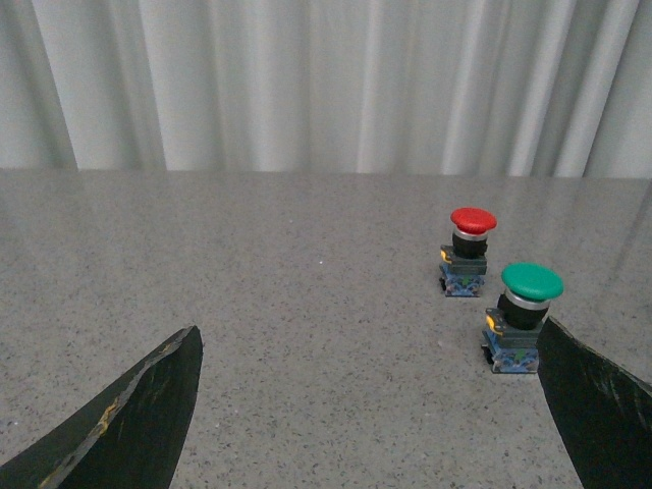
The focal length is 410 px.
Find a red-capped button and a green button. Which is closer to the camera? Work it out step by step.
Red-capped button: at (472, 219), depth ≈ 34.1 cm
Green button: at (531, 280), depth ≈ 26.1 cm
Depths: 26.1 < 34.1
Answer: green button
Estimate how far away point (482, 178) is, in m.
0.67
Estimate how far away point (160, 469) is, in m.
0.08
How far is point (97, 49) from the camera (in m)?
0.60
